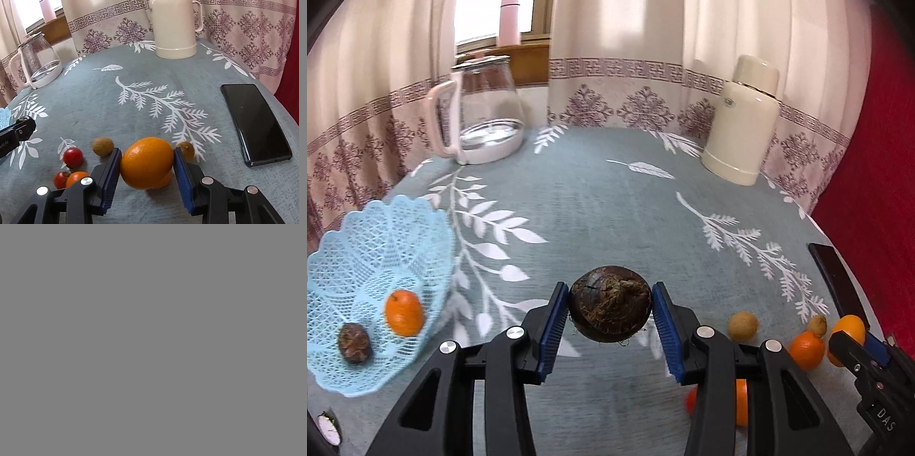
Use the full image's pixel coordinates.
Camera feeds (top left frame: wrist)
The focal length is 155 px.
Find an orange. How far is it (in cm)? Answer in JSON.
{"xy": [146, 162], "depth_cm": 10.0}
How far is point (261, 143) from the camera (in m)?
0.156
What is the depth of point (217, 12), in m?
0.470
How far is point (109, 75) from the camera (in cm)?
38.0
